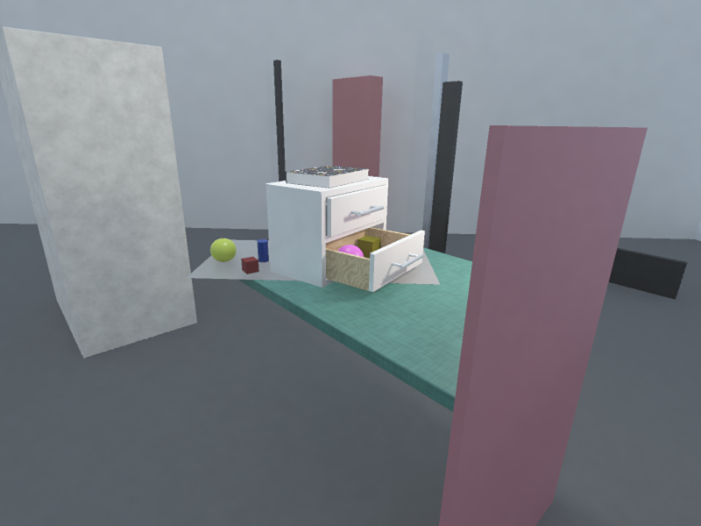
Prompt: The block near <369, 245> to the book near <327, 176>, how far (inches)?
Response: approximately 10.3 inches

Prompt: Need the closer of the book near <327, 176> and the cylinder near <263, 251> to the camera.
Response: the book

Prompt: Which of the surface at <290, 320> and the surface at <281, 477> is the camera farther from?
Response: the surface at <290, 320>

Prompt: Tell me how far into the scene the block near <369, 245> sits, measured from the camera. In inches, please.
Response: approximately 44.3 inches

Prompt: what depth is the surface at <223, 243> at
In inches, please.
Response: approximately 43.8 inches

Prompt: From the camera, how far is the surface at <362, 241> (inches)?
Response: approximately 44.7 inches

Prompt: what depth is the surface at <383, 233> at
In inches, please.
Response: approximately 45.4 inches

